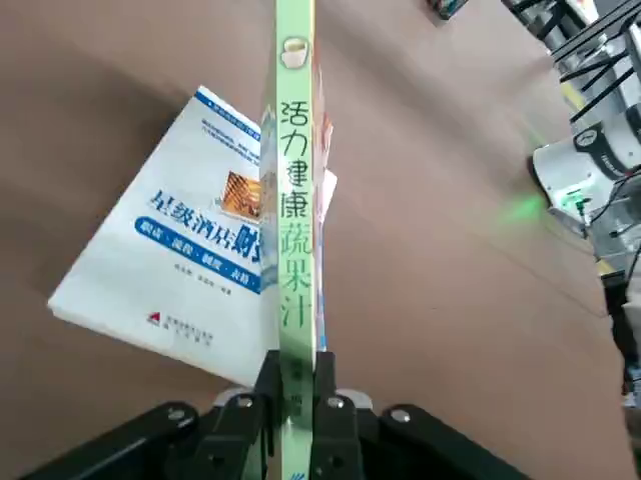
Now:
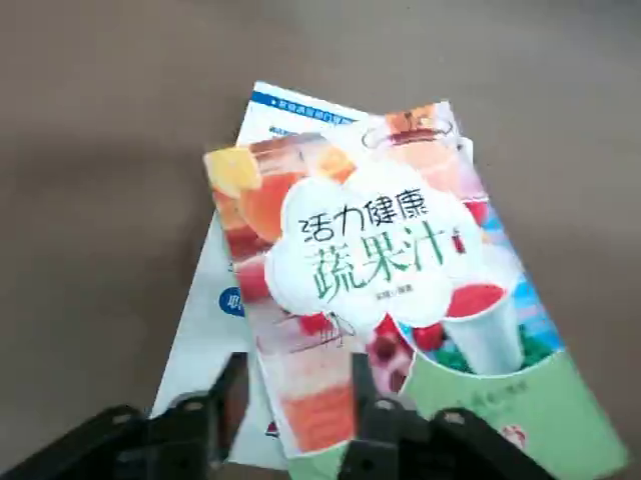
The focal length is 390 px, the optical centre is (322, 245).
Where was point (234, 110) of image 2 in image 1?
[174, 97]
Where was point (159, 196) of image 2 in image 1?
[96, 137]
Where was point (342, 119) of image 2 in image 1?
[254, 133]
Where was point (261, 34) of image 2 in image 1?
[209, 51]
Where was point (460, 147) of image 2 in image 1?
[328, 178]
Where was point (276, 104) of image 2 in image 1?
[208, 104]
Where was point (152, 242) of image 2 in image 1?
[81, 169]
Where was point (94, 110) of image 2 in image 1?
[54, 51]
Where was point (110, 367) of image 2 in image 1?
[18, 252]
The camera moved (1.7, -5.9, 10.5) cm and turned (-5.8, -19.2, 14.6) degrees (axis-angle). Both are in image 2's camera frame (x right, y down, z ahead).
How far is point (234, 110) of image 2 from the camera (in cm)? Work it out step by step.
Same point in image 1: (174, 97)
Lens distortion: small
Corrected for the turn = (174, 97) rotated by (5.8, 19.2, -14.6) degrees = (272, 89)
Parallax in x = 272 − 234 = 38 px
Pixels from centre = 272 − 322 = -50 px
Depth = (focal length × move right − pixels from centre × move ahead) / parallax = (390 × 1.7 − (-50) × 10.5) / 38 = (663 − (-525)) / 38 = 1188 / 38 = 31.3 cm
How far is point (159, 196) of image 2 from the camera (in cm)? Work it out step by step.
Same point in image 1: (96, 137)
Lens distortion: small
Corrected for the turn = (96, 137) rotated by (5.8, 19.2, -14.6) degrees = (221, 150)
Parallax in x = 221 − 159 = 62 px
Pixels from centre = 221 − 322 = -101 px
Depth = (focal length × move right − pixels from centre × move ahead) / parallax = (390 × 1.7 − (-101) × 10.5) / 62 = (663 − (-1060.5)) / 62 = 1723.5 / 62 = 27.8 cm
